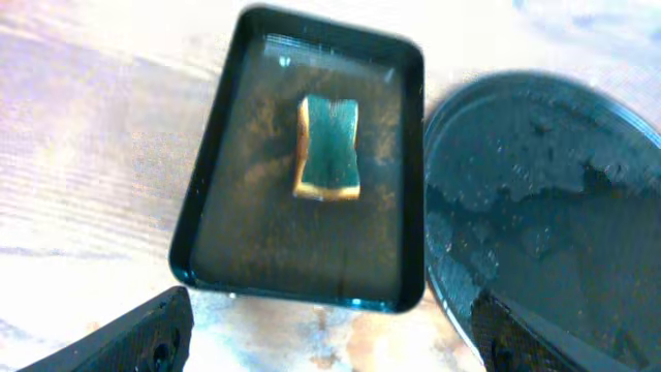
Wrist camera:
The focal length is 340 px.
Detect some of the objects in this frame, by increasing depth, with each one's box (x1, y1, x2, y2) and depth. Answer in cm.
- black rectangular tray: [169, 7, 424, 312], 27.6 cm
- green sponge: [293, 95, 360, 200], 28.4 cm
- black round plate: [424, 72, 661, 368], 35.1 cm

